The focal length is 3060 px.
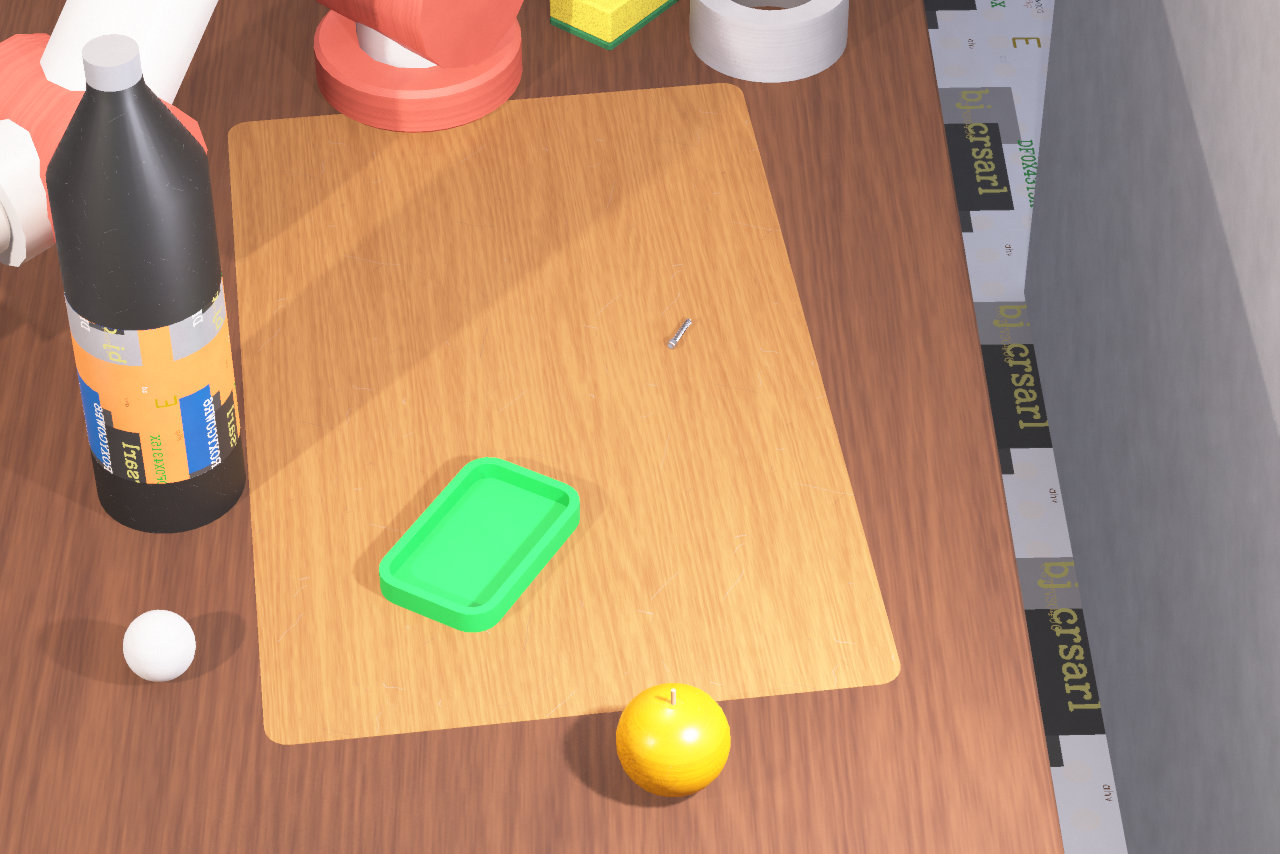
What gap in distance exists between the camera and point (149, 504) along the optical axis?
1.773 metres

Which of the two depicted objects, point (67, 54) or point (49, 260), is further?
point (49, 260)

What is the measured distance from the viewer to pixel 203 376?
1.726 metres

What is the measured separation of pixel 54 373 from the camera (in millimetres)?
1895

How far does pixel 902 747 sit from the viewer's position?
65.47 inches

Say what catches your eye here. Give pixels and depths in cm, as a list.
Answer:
- ball (159, 645): 167.4 cm
- bottle (145, 301): 167.2 cm

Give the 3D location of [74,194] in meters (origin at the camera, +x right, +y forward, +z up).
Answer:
(-0.302, 1.637, 0.124)

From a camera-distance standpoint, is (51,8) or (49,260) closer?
(49,260)

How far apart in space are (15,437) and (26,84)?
212 mm

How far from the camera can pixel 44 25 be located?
2176 millimetres

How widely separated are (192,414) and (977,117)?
6.280ft

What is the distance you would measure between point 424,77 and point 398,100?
26mm

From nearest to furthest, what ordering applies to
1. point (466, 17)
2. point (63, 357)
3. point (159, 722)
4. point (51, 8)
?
point (159, 722) → point (63, 357) → point (466, 17) → point (51, 8)

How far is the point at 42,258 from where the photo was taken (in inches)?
77.94

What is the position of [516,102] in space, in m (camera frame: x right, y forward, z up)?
(-0.085, 2.105, 0.223)

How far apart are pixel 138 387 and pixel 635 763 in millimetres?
357

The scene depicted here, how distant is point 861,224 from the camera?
6.576ft

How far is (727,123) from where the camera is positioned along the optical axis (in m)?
2.087
